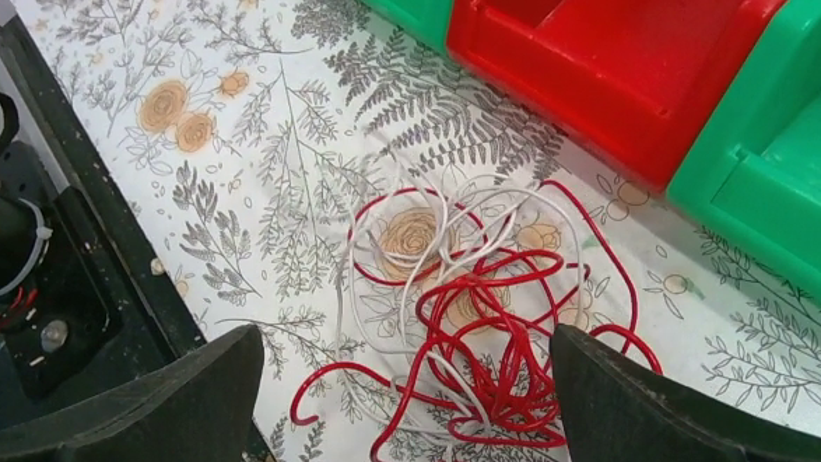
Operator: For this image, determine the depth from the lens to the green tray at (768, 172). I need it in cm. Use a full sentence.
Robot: The estimated depth of the green tray at (768, 172) from the camera is 17.3 centimetres.
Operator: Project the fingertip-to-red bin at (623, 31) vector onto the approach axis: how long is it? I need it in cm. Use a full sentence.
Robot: To be level with the red bin, the gripper must still advance 17.0 centimetres.
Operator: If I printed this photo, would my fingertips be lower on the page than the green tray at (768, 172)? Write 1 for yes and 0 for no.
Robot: 1.
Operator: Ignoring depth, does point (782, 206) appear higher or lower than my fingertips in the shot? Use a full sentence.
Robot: In the shot, point (782, 206) appears higher than the fingertips.
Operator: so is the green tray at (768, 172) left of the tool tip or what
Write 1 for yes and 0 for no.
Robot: 0
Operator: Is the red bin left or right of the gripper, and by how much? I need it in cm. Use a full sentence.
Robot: The horizontal offset in the image from the tool tip to the red bin is 10.1 centimetres right.
